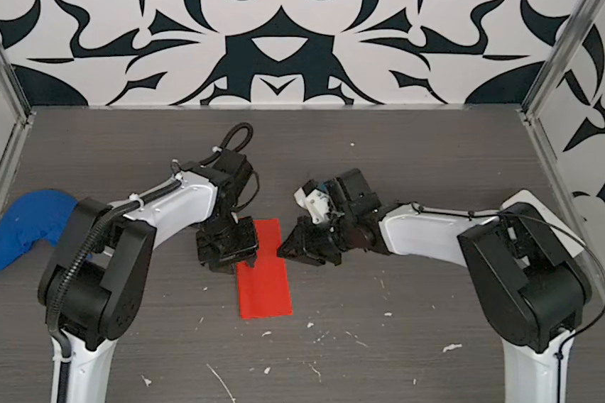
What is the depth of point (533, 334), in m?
0.534
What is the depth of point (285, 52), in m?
1.183
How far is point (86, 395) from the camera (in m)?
0.602
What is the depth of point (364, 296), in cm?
94.5
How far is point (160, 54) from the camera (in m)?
1.184
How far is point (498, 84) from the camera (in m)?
1.237
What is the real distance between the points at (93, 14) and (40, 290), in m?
0.701
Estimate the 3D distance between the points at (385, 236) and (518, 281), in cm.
22.0
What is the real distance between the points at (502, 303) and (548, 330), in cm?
5.5
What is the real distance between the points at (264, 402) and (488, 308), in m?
0.417
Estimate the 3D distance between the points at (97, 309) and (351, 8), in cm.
80.1
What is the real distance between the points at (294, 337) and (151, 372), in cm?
23.9
